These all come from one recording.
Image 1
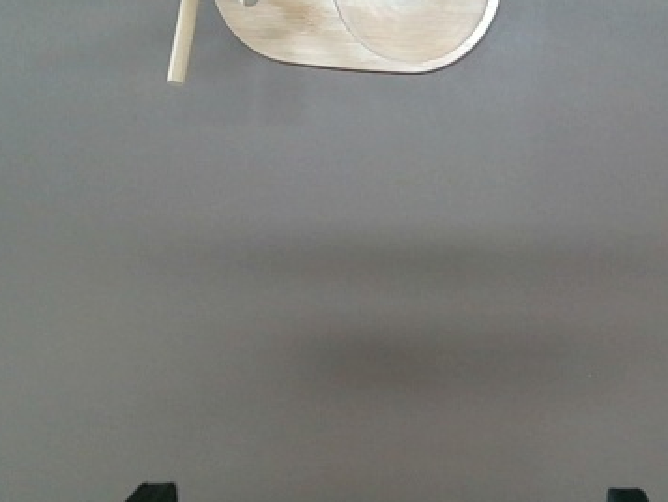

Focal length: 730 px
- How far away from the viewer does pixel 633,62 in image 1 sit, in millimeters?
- Approx. 528 millimetres.
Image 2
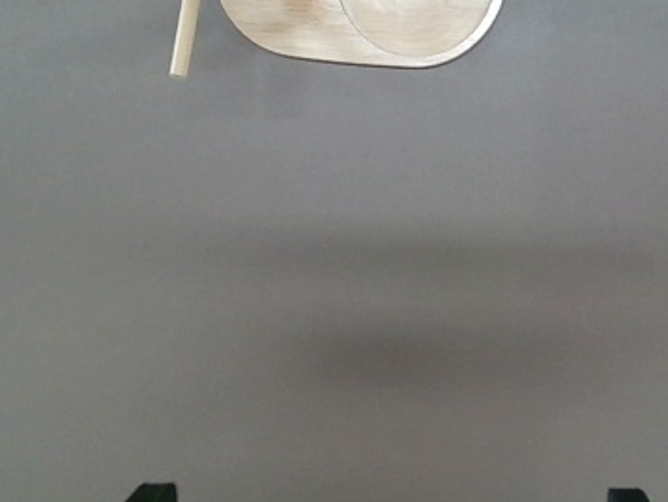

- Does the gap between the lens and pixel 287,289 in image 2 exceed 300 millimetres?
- Yes.
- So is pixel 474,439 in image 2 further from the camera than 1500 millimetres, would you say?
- No.
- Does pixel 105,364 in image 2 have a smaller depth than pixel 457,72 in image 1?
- No.
